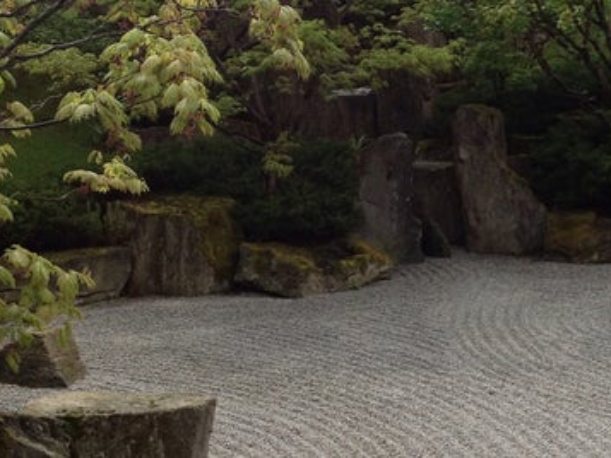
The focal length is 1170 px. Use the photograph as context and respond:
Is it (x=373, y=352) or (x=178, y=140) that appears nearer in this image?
(x=373, y=352)

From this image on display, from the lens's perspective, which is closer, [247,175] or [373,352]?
[373,352]

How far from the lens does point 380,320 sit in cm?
1554

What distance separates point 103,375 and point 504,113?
12.4 meters

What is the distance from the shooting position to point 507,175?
2086 cm

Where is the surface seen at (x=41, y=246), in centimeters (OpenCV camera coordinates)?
(-385, 26, 1751)

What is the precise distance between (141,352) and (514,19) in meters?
10.4

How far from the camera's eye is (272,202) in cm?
1853

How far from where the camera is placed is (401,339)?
14.3 m

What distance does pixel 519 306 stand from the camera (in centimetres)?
1629

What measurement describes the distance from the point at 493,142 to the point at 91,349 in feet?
31.2

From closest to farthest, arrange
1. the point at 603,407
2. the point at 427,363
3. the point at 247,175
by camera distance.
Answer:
the point at 603,407, the point at 427,363, the point at 247,175

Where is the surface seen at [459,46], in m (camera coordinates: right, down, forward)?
(2.97, -3.52, 22.46)

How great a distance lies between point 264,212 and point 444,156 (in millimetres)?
5629

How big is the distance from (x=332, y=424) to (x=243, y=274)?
7.62 metres

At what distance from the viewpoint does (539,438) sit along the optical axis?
977 centimetres

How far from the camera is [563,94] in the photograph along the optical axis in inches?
889

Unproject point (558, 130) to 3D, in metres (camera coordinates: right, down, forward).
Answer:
(4.75, -1.85, 21.71)

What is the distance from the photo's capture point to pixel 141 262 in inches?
707

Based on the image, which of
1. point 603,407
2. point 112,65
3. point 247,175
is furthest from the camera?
point 247,175

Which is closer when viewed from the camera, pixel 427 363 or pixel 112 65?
pixel 112 65

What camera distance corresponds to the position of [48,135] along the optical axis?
77.1 ft

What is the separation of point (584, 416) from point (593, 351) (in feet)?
9.32
